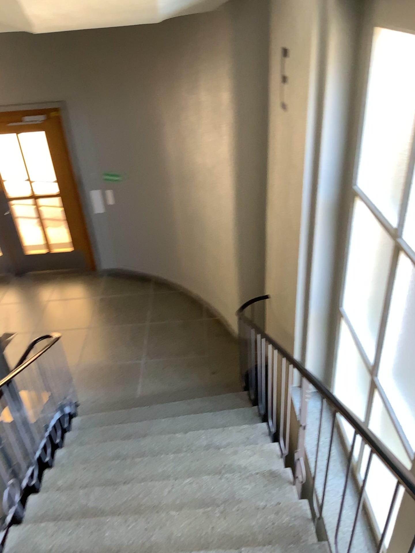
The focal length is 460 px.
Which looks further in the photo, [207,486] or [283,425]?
[283,425]

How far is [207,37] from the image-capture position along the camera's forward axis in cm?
413

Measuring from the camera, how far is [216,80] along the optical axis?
4.25 meters

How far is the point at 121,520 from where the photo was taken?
8.29 ft

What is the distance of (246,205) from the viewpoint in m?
4.52

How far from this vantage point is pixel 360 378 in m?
2.79

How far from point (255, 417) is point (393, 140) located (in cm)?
235

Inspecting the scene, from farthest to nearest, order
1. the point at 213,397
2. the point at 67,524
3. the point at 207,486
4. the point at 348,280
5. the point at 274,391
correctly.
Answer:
1. the point at 213,397
2. the point at 274,391
3. the point at 348,280
4. the point at 207,486
5. the point at 67,524

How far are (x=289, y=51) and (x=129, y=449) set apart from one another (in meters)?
3.08

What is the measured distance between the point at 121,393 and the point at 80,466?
1.39 m

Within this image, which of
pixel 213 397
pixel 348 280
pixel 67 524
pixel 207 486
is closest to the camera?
pixel 67 524

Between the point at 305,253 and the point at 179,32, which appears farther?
the point at 179,32

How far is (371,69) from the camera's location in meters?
2.33

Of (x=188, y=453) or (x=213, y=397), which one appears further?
(x=213, y=397)

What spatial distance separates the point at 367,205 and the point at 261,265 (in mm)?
2285

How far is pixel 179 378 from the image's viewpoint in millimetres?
4891

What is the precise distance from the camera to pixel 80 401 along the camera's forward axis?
4.47 metres

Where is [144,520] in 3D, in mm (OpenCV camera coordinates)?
(-336, 1363, 2506)

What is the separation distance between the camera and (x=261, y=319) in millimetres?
4777

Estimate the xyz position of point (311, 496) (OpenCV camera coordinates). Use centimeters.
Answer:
(54, 118, 239)

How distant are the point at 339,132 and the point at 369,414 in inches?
63.5

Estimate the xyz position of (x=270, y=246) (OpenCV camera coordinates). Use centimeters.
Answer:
(61, -23, 444)

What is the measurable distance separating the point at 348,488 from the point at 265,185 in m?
2.62
